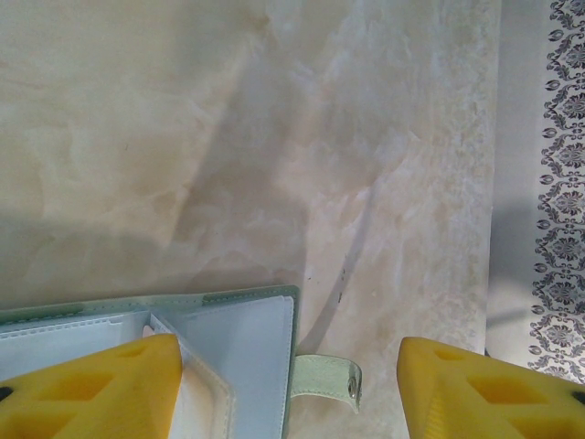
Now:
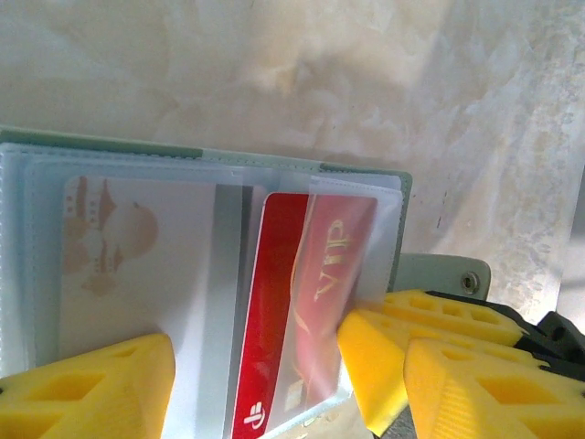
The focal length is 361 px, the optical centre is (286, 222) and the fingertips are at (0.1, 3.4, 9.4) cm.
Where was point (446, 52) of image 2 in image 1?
[329, 154]
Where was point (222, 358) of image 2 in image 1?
out of view
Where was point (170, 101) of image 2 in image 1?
[45, 235]
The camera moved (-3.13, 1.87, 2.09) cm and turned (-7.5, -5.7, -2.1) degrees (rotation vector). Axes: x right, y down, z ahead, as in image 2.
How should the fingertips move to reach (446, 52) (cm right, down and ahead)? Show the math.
In image 1: (329, 154)
Lens distortion: small
With the camera's turn undone = (329, 154) rotated by (7.5, 5.7, 2.1) degrees = (372, 104)
Parallax in x = 372 - 446 = -74 px
Pixels from centre = 372 - 286 = 86 px
Depth = (focal length · move right - pixels from centre · move ahead) / parallax = (361 · (-3.13) - 86 · 2.09) / (-74) = (-1129.93 - 179.74) / (-74) = -1309.67 / (-74) = 17.7 cm
Right of the camera ≈ 8.0 cm
Down from the camera ≈ -8.4 cm
From the fingertips = (right, down, depth) - fingertips = (8.0, -8.4, 17.7) - (0.1, 3.4, 9.4) = (7.9, -11.8, 8.3) cm
Between the fingers? no
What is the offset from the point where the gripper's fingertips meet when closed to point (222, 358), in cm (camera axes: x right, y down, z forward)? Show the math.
In image 1: out of view, so can't triangulate
Depth ≈ 10.5 cm
Right of the camera = (x - centre x) · depth / focal length = (222 - 286) · 10.5 / 361 = -1.9 cm
Down from the camera = (y - centre y) · depth / focal length = (358 - 222) · 10.5 / 361 = 4.0 cm
From the fingertips = (right, down, depth) - fingertips = (-1.9, 4.0, 10.5) - (0.1, 3.4, 9.4) = (-2.0, 0.6, 1.1) cm
Between the fingers? maybe
